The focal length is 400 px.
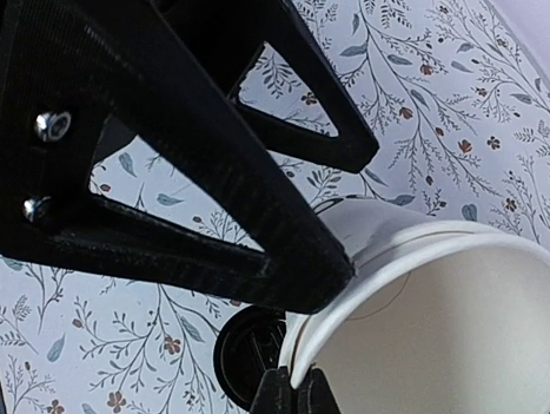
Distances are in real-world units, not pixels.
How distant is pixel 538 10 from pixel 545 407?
1.776ft

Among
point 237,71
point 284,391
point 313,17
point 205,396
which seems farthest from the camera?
point 313,17

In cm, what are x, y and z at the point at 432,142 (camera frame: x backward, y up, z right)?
(-39.7, 6.7, 16.6)

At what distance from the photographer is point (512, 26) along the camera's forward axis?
47.6cm

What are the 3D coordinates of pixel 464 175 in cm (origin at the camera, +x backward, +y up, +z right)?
(-38.4, 3.1, 19.7)

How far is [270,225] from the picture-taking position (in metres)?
0.071

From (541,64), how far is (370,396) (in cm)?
53.6

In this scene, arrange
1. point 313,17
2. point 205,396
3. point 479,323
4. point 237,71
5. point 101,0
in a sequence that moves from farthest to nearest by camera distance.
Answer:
1. point 313,17
2. point 205,396
3. point 237,71
4. point 479,323
5. point 101,0

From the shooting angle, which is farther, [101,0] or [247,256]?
[247,256]

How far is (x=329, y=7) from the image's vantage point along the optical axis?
1.518ft

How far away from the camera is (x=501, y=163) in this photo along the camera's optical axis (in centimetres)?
38.9

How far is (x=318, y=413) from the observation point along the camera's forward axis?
0.072 metres

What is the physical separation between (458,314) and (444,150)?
0.999ft

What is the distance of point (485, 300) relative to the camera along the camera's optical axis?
116 millimetres

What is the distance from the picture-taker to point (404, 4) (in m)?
0.472

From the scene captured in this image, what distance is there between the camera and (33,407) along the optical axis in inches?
11.61

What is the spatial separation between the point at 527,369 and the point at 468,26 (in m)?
0.502

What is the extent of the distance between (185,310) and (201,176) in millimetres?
292

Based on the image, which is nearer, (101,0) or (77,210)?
(101,0)

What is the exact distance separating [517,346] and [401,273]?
0.062 meters

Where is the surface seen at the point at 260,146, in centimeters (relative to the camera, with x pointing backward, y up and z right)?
(-6.9, 1.0, -0.2)

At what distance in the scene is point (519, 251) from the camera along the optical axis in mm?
90

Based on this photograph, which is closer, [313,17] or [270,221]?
[270,221]
